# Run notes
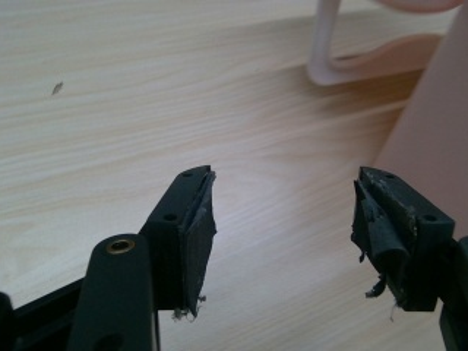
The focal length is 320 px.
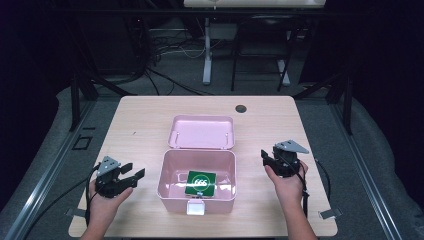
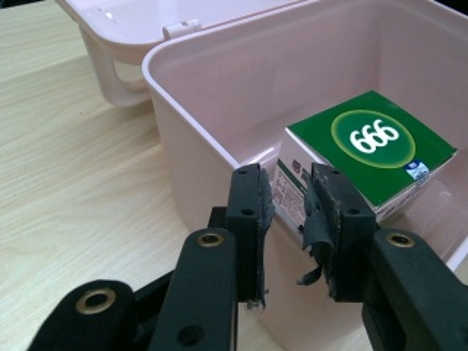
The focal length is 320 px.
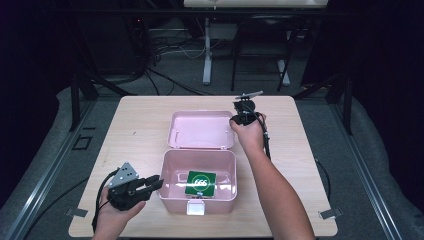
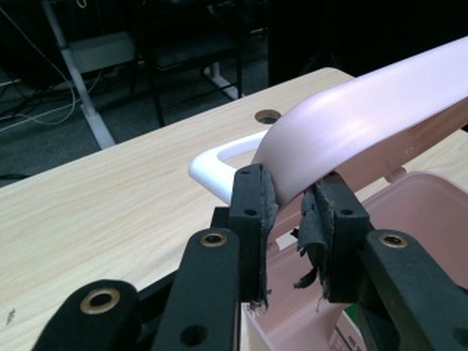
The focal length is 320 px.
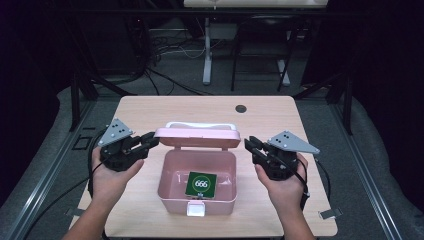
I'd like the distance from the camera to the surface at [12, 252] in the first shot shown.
Approximately 17.8 centimeters
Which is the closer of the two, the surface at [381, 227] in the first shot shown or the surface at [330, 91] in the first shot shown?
The surface at [381, 227] in the first shot shown
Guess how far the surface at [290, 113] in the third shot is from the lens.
Approximately 27.2 centimeters
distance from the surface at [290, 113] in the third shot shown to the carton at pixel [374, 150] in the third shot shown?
Approximately 9.9 centimeters
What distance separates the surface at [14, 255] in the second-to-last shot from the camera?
Approximately 39.4 centimeters
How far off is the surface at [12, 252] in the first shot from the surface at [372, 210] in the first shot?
Approximately 18.3 centimeters
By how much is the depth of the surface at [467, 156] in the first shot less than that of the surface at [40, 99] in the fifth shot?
170.3 centimeters
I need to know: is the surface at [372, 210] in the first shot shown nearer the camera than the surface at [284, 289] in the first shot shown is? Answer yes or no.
Yes
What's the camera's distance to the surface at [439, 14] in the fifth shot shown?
Approximately 94.1 centimeters
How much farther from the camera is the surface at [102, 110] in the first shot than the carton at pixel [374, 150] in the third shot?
6.0 centimeters
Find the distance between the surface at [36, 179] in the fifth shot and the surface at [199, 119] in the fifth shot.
Approximately 27.1 centimeters
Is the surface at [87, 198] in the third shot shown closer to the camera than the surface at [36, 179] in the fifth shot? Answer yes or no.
Yes
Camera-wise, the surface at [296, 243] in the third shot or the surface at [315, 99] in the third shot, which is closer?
The surface at [296, 243] in the third shot
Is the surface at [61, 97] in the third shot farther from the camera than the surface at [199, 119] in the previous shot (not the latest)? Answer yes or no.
No
